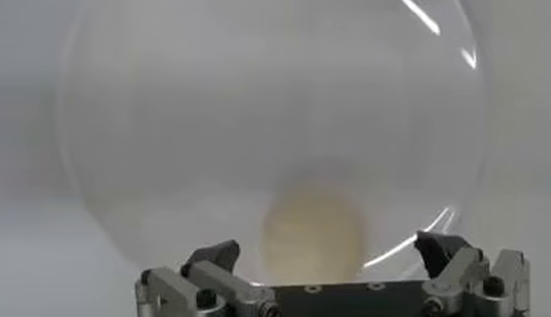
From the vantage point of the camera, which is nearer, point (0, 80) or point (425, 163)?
point (0, 80)

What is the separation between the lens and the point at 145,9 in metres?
0.312

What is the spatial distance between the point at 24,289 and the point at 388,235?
0.271m

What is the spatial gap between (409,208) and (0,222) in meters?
0.303

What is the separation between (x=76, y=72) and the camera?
308mm

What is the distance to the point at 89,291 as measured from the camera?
326mm

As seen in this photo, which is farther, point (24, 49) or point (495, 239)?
point (495, 239)

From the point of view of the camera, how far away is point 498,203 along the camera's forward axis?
0.366 metres

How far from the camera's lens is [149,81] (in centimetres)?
31.9

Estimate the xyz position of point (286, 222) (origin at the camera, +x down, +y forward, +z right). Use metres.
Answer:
(0.049, 0.341, 0.009)

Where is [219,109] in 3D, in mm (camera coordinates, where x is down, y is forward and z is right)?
(-37, 330, -41)

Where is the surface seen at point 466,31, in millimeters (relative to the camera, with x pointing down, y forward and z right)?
(-105, 345, 157)

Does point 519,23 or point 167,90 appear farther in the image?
point 519,23

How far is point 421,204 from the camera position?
0.355 metres

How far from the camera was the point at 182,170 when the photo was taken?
328mm

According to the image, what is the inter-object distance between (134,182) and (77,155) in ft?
0.143

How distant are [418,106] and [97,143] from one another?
24.7cm

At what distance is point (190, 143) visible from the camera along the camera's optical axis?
328 mm

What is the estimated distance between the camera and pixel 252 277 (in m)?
0.340

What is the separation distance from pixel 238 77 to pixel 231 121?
0.109 feet

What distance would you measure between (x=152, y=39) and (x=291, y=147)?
0.422 ft
